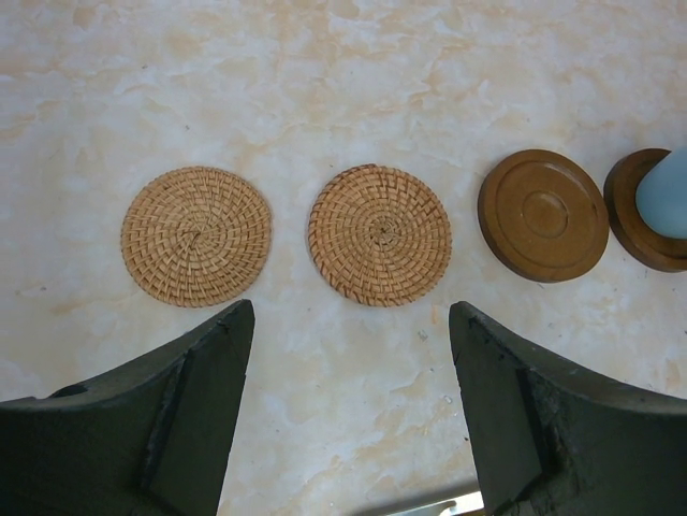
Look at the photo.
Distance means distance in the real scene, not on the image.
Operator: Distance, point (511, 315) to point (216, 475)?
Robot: Approximately 25.9 cm.
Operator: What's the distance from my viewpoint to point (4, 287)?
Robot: Approximately 26.0 cm.
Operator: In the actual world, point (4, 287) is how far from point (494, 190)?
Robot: Approximately 34.4 cm.
